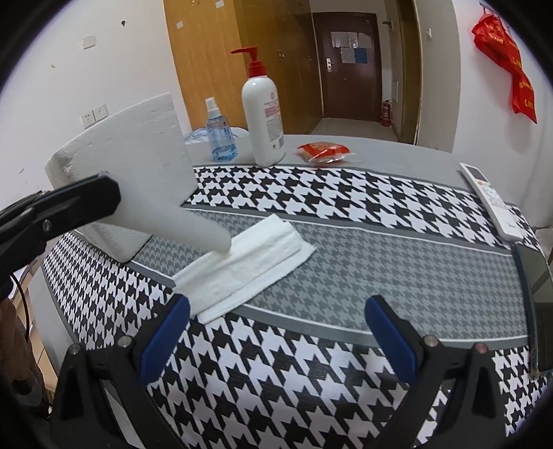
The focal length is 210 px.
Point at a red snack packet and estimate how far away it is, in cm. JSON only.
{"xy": [317, 153], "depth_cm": 29.8}
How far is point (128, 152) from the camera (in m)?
0.18
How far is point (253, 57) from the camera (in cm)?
22.7
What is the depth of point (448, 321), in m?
0.11
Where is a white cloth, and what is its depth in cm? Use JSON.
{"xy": [217, 283], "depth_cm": 16.4}
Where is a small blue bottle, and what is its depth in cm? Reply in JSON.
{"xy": [219, 134], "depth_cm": 34.9}
